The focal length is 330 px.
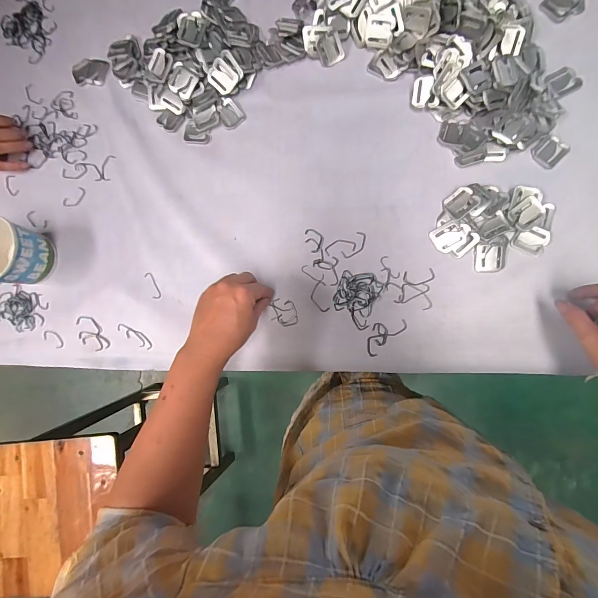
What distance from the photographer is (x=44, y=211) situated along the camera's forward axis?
0.519m

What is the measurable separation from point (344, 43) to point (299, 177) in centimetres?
20.4

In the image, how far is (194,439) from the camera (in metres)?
0.337

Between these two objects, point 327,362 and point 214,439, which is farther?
point 214,439

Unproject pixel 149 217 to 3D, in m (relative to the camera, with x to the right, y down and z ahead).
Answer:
(-0.228, -0.124, 0.499)

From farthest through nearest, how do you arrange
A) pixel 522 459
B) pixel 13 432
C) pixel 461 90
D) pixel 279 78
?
pixel 13 432 > pixel 522 459 > pixel 279 78 > pixel 461 90

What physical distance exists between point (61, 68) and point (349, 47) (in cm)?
45.6

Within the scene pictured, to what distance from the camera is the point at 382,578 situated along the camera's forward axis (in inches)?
6.66

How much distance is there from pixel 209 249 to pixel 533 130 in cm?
45.7

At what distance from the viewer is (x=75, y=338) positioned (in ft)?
1.625

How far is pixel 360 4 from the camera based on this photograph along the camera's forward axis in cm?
44.3

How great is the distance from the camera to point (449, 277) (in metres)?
0.433

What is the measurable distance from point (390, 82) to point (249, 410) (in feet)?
3.591

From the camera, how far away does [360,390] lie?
457mm

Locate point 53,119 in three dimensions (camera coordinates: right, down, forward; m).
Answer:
(-0.393, -0.287, 0.524)

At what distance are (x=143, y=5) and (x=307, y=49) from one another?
286 mm

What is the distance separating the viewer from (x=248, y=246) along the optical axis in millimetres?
477

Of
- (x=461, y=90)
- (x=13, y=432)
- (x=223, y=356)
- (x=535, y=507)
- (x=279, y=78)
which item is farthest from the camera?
(x=13, y=432)

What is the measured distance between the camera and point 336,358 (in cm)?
44.6

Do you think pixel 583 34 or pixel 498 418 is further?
pixel 498 418

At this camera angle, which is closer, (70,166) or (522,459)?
(70,166)

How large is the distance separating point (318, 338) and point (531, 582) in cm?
31.1

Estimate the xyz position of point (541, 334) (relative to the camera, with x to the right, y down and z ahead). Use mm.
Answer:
(308, 46, 416)
